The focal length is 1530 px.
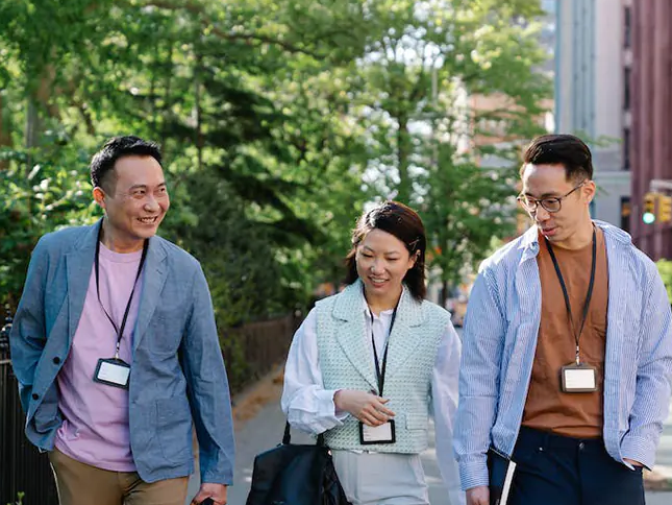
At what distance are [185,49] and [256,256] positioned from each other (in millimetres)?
4403

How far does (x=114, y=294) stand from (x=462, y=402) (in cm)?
109

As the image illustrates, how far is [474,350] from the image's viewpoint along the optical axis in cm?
449

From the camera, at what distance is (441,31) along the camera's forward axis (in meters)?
41.0

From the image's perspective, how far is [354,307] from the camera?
16.9 ft

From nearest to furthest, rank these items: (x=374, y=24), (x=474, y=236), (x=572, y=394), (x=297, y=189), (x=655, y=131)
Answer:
(x=572, y=394) < (x=374, y=24) < (x=297, y=189) < (x=474, y=236) < (x=655, y=131)

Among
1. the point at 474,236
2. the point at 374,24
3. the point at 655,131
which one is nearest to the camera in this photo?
the point at 374,24

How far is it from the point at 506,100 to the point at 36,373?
40.8 meters

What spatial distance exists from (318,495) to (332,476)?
88mm

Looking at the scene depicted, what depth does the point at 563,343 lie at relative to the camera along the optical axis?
4394 mm

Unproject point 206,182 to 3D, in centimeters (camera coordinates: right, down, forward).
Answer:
(-236, -129, 2806)

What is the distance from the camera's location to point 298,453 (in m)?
4.93

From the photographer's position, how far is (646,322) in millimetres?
4443

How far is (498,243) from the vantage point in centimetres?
5352

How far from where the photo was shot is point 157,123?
33.2 meters

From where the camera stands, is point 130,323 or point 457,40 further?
point 457,40

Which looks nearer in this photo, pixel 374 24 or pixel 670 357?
pixel 670 357

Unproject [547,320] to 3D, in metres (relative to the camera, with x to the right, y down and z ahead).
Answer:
(0.61, 0.20, 4.41)

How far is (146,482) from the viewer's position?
454 cm

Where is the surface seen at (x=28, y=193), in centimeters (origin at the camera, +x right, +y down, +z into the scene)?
(-255, -49, 1275)

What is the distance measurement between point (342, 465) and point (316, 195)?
3471 centimetres

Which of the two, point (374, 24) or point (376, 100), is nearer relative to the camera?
point (374, 24)

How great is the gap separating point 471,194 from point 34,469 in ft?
112
